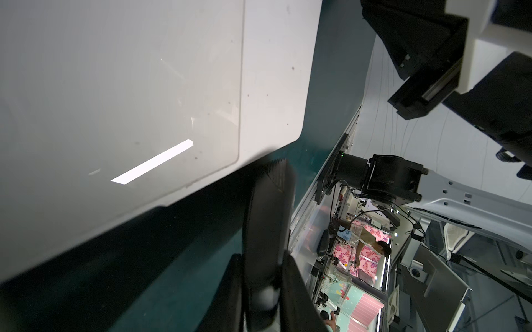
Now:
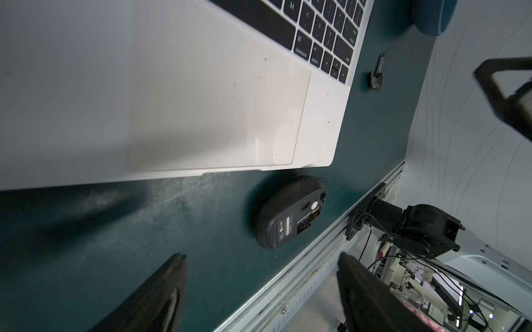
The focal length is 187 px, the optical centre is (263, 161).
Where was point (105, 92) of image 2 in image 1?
out of view
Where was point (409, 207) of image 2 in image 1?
[372, 159]
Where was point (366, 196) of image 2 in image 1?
[332, 154]
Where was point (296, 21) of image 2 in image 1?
out of view
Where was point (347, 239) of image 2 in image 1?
[317, 204]
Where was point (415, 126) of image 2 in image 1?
[371, 65]
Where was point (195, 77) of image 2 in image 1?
out of view
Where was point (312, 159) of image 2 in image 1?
[271, 139]
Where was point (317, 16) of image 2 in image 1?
out of view
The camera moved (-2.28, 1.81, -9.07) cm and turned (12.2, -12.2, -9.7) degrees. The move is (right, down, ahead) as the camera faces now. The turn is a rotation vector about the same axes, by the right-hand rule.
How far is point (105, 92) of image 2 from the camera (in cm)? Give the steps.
Same point in image 1: out of view, so can't triangulate
Depth ≈ 8.4 cm
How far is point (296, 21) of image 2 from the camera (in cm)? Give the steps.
Same point in image 1: out of view, so can't triangulate
Depth ≈ 14.4 cm
